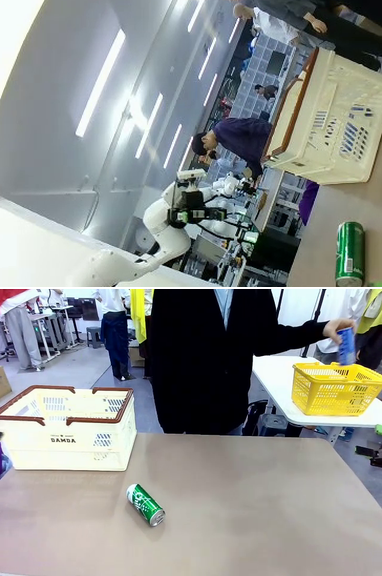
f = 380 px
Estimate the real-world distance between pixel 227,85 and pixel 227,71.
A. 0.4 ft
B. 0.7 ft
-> B. 0.7 ft
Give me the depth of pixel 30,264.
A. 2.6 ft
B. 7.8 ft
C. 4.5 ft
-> C. 4.5 ft
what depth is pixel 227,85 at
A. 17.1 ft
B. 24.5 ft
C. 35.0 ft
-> A. 17.1 ft
